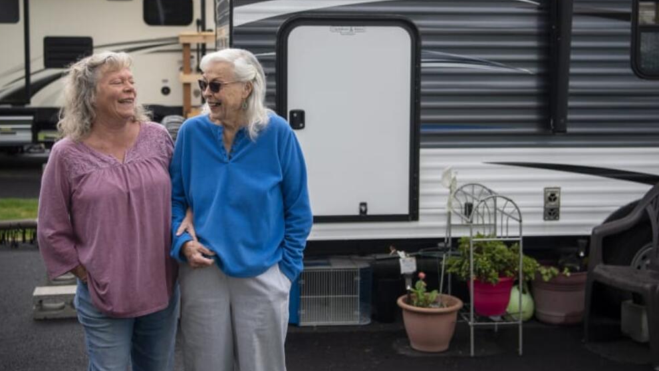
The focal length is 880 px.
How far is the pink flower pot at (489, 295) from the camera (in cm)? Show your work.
Opposite edges: (470, 282), (514, 282)
True span ~ 25.7 cm
Apparent span = 514 - 470 = 44 px
Distance from the camera = focal length * true span / apparent span = 880 * 25.7 / 44 = 514.0 cm
